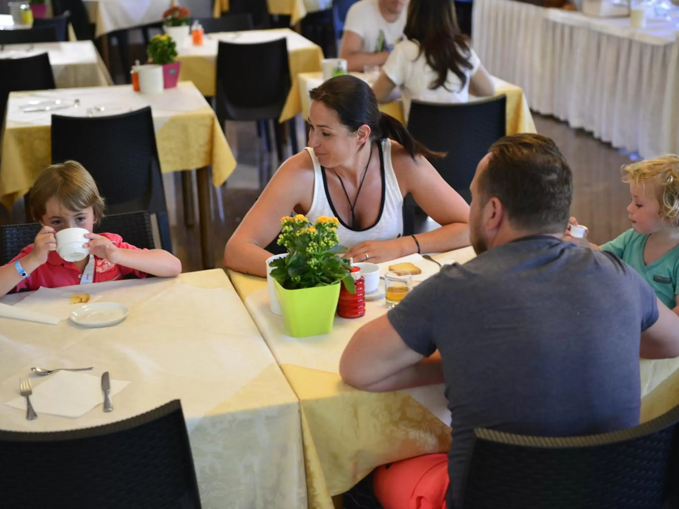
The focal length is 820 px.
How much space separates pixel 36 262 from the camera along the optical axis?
2.02 meters

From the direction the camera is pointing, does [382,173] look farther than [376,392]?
Yes

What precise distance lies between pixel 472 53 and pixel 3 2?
240 inches

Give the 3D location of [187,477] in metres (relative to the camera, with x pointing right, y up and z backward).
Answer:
(-0.26, -0.39, -1.42)

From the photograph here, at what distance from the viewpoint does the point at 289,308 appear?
177 cm

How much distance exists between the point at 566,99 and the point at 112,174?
4.18 metres

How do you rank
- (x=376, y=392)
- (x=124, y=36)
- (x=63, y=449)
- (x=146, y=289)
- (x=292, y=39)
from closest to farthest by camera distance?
(x=63, y=449) → (x=376, y=392) → (x=146, y=289) → (x=292, y=39) → (x=124, y=36)

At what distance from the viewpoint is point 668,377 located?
5.76ft

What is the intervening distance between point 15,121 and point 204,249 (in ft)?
3.36

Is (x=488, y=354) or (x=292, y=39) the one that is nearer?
(x=488, y=354)

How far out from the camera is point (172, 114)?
12.5ft

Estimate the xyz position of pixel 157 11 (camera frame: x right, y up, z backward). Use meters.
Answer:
(-1.76, 2.36, -7.98)

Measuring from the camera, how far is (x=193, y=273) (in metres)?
2.19

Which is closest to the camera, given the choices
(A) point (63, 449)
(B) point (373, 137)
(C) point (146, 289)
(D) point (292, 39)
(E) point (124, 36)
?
(A) point (63, 449)

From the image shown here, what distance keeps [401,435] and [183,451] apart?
18.4 inches

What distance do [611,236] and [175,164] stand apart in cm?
224

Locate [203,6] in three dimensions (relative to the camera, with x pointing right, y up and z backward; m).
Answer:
(-1.42, 2.58, -8.58)

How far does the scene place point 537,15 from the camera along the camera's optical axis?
6.68m

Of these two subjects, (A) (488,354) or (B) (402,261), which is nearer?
(A) (488,354)

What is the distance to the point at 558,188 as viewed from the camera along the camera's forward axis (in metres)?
1.45

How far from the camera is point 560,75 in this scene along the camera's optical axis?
6.56 metres

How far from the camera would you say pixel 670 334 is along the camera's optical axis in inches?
64.2

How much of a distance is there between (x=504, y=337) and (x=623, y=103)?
4878mm
